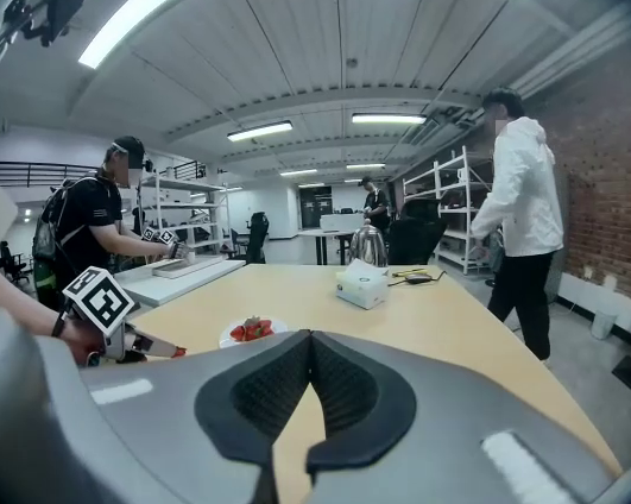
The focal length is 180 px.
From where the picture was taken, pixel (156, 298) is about 52.8 cm away.
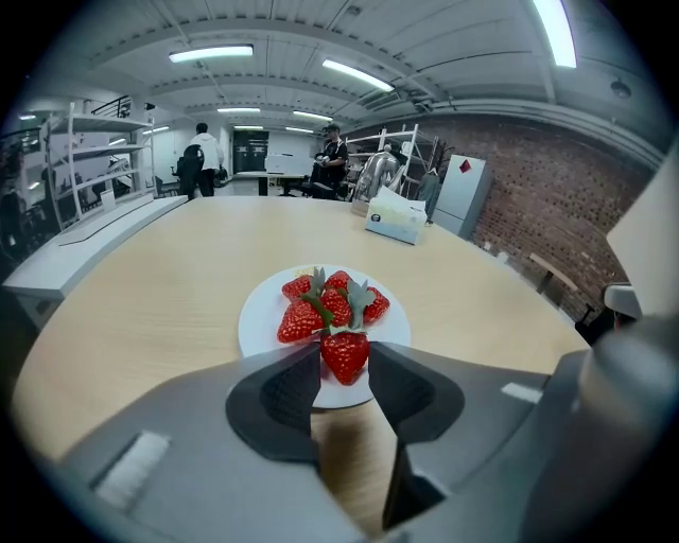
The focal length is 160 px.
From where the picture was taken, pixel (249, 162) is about 469.8 cm away.
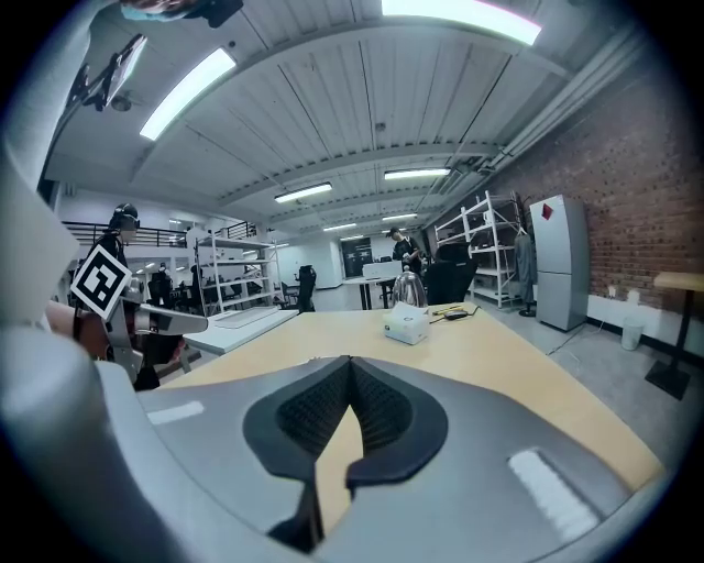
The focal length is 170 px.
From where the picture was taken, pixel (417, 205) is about 452.2 cm away.
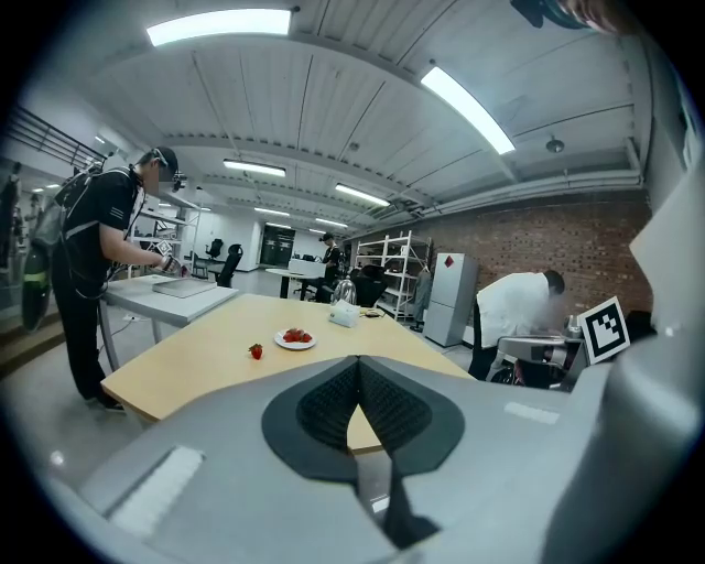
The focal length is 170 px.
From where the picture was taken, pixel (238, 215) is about 445.8 cm away.
